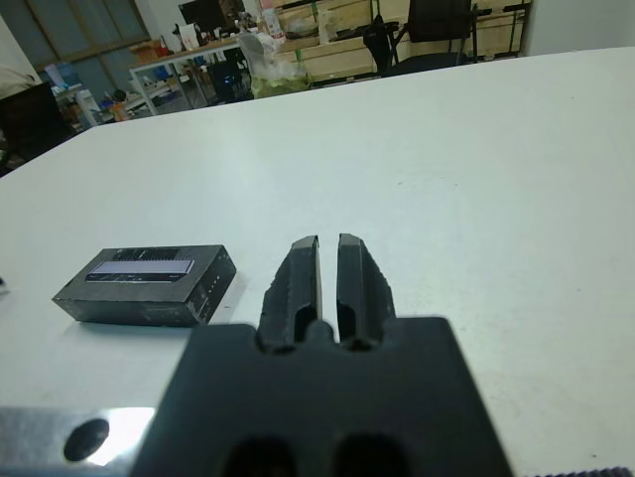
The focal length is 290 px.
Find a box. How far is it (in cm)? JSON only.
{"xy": [149, 294], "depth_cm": 18.9}
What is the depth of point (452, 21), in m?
1.889
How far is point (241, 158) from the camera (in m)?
0.406
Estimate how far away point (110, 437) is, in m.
0.147
